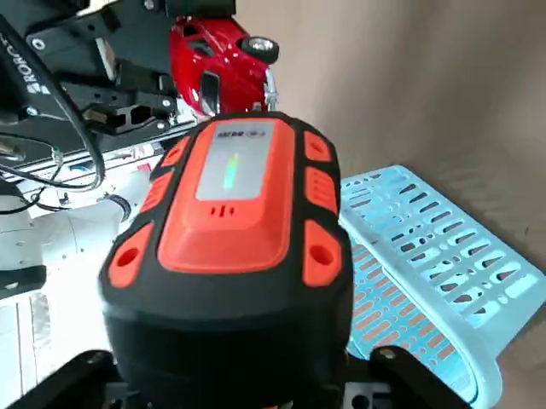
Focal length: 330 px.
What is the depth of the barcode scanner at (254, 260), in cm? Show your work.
True size ≈ 6.1 cm
Opposite edges: (106, 260), (351, 260)
Size in pixels = 351 − 106 = 245 px
Distance = focal length × true size ÷ size in pixels = 330 × 6.1 ÷ 245 = 8.2 cm
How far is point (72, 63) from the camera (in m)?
0.176
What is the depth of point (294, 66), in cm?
65.5
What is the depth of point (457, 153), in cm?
41.4
